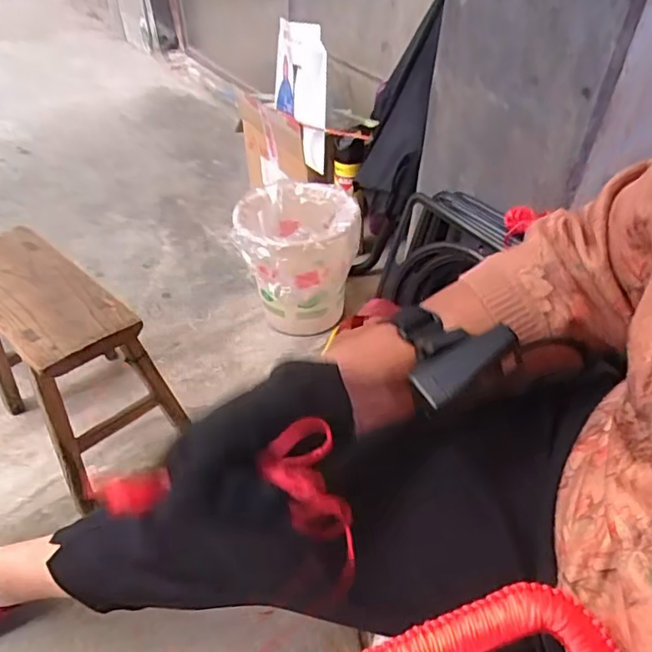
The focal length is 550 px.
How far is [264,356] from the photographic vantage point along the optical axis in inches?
42.05

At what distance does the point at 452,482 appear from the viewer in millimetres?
378

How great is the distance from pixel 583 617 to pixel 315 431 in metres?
0.17

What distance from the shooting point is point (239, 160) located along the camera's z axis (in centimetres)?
161.1

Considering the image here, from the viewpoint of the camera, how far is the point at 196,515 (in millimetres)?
314

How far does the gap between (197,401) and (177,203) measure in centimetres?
67.2

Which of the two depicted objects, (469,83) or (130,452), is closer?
(469,83)

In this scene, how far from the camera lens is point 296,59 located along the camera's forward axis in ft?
3.61

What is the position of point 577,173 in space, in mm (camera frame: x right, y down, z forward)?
(316, -188, 725)

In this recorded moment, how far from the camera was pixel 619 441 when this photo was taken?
0.887 ft

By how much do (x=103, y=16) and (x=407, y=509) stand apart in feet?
7.87

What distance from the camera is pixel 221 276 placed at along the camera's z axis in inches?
48.15

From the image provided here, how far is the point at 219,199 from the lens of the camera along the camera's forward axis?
146.4 centimetres

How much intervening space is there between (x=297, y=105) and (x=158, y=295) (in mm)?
487

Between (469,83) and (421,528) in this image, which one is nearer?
(421,528)

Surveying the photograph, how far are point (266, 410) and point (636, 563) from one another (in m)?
0.20

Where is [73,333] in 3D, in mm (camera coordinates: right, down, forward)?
(-322, 13, 713)

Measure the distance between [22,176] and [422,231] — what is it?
3.945 ft

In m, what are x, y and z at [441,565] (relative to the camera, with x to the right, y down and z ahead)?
(0.081, 0.170, 0.373)

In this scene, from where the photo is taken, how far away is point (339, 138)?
3.597 ft

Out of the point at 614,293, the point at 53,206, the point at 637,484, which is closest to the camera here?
the point at 637,484

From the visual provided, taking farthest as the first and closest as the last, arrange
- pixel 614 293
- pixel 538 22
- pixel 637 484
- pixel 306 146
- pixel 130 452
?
pixel 306 146
pixel 130 452
pixel 538 22
pixel 614 293
pixel 637 484

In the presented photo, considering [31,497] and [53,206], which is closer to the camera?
[31,497]
